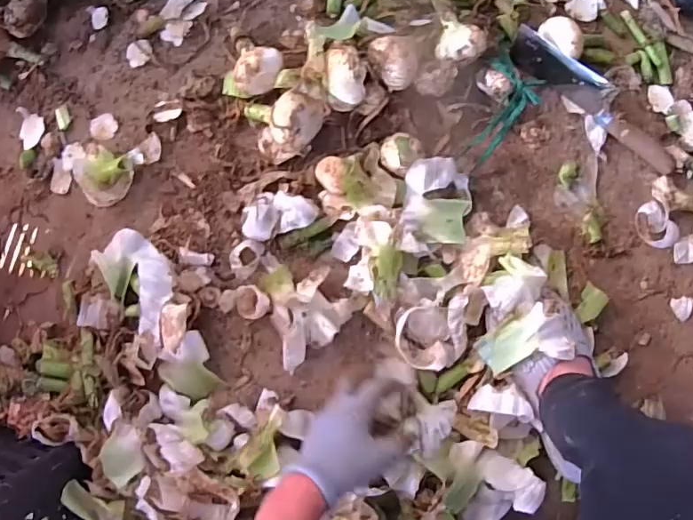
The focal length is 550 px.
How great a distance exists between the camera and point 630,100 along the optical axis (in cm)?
55.0

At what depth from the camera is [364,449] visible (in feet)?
1.40

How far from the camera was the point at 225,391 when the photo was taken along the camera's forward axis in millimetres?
555

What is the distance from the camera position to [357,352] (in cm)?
55.9

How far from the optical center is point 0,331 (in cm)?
55.7

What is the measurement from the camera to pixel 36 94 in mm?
548

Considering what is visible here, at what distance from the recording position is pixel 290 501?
0.38 m

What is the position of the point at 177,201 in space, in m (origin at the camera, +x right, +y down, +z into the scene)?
(-0.179, -0.062, 0.556)

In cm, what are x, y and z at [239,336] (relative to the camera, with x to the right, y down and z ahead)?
(-11.2, 7.7, 55.5)

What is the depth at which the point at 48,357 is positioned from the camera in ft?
1.72

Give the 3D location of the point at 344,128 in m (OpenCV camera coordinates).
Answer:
(-0.004, -0.134, 0.546)

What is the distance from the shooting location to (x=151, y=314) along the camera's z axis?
0.53m
